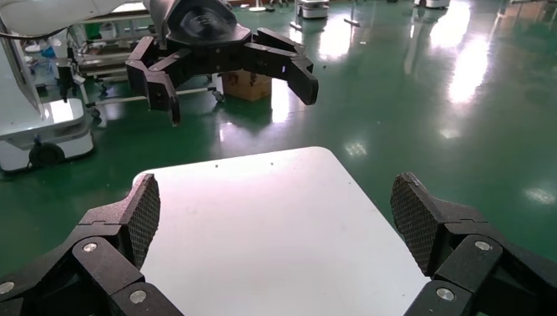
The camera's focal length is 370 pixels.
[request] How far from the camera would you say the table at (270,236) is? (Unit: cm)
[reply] The depth of the table at (270,236) is 78 centimeters.
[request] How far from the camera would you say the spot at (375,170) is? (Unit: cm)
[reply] The depth of the spot at (375,170) is 233 centimeters.
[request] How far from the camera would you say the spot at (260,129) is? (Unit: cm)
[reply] The depth of the spot at (260,129) is 276 centimeters.
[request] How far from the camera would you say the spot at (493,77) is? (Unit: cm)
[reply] The depth of the spot at (493,77) is 373 centimeters.
